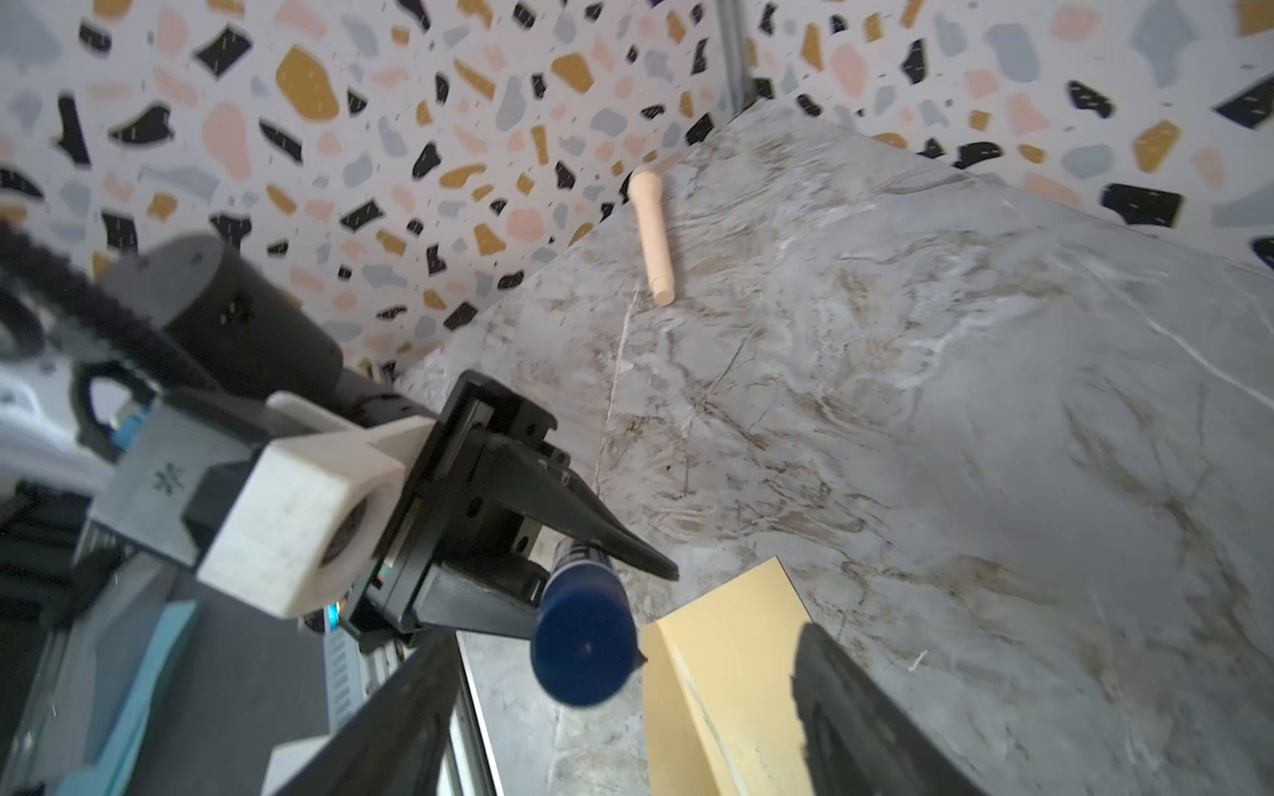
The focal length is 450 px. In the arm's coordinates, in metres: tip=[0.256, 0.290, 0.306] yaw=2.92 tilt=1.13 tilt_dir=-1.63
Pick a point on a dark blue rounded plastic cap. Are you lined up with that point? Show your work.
Dark blue rounded plastic cap: at (586, 631)
Where the gripper would land if lowered vertically: (630, 653)
Error right in the picture ≈ -0.008 m
Error up in the picture ≈ 0.004 m
Picture right, in the arm's axes = (cos(yaw), sin(yaw)) = (cos(2.92), sin(2.92)) = (-0.976, 0.220)
Picture up, in the arm's axes = (-sin(yaw), cos(yaw)) = (-0.220, -0.976)
Move = error right * picture right + error up * picture up = -0.008 * (-0.976, 0.220) + 0.004 * (-0.220, -0.976) = (0.007, -0.006) m
Target = tip + move = (0.256, 0.290) + (0.007, -0.006) = (0.263, 0.284) m
Distance to move = sqrt(0.007^2 + (-0.006)^2) = 0.009 m
Lined up (within 0.02 m)? 0.009 < 0.02, so yes
